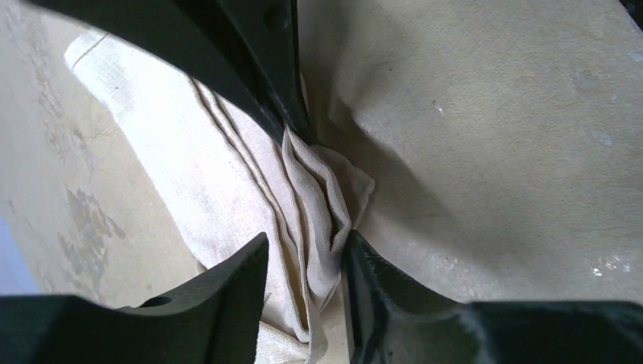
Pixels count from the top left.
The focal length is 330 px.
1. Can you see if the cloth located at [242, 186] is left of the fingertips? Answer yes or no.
Yes
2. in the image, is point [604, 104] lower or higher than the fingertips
Higher
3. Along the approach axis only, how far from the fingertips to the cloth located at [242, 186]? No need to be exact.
Approximately 5cm
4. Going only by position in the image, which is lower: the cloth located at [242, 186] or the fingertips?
The fingertips
